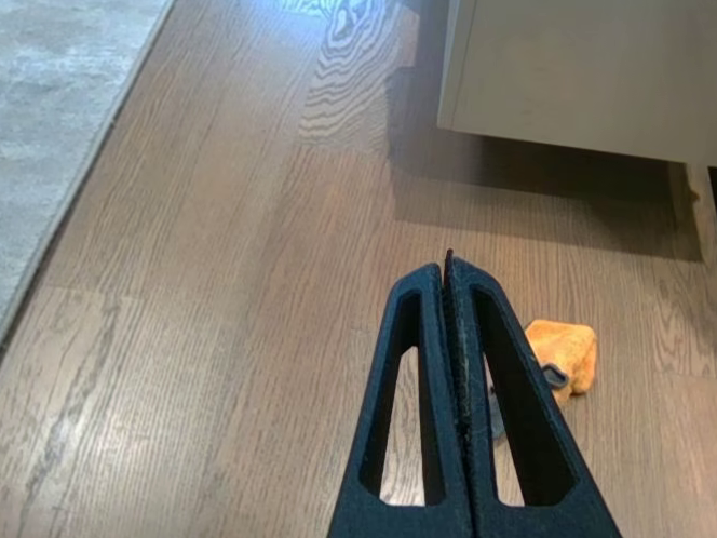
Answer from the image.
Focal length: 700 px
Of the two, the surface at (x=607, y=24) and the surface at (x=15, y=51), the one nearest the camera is the surface at (x=607, y=24).
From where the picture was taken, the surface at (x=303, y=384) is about 31.7 in away.
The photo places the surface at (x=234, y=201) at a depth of 38.1 in.
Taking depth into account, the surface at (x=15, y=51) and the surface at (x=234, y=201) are 18.6 in apart.
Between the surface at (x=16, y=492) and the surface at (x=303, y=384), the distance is 12.6 in.
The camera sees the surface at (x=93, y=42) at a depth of 45.2 in.
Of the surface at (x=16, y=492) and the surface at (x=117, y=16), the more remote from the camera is the surface at (x=117, y=16).
